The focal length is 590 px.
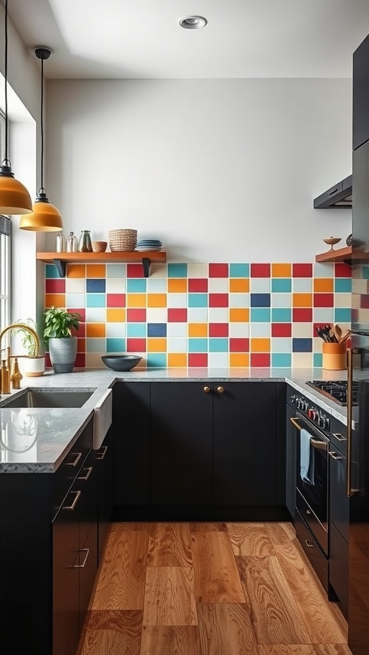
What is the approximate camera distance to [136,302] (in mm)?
3943

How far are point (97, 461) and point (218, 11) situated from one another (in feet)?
7.48

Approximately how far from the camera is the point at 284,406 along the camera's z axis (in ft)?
11.2

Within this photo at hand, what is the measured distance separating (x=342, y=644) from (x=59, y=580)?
1168mm

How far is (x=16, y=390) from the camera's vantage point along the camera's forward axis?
2.98m

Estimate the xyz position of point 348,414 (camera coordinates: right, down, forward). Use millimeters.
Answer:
(544, 287, 1962)

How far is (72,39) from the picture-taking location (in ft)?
10.9

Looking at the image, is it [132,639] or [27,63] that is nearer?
[132,639]

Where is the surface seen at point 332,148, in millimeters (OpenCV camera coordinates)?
(979, -1192, 3932)

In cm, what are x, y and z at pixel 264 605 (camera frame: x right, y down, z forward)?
(34, 118, 251)

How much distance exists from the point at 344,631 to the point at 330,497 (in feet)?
1.64

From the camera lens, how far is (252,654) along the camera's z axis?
2.16m

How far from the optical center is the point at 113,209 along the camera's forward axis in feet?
12.8

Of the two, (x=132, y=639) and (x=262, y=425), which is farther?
(x=262, y=425)

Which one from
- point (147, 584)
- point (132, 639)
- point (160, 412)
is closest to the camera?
point (132, 639)

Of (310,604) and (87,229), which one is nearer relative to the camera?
(310,604)

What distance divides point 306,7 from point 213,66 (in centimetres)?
87

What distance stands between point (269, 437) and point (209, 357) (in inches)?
29.8

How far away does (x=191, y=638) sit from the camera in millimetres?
2271

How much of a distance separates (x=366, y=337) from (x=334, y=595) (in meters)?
1.29

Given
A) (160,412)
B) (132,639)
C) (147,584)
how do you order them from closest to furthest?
1. (132,639)
2. (147,584)
3. (160,412)

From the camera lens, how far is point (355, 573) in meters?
2.01

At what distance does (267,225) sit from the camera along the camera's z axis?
394 centimetres
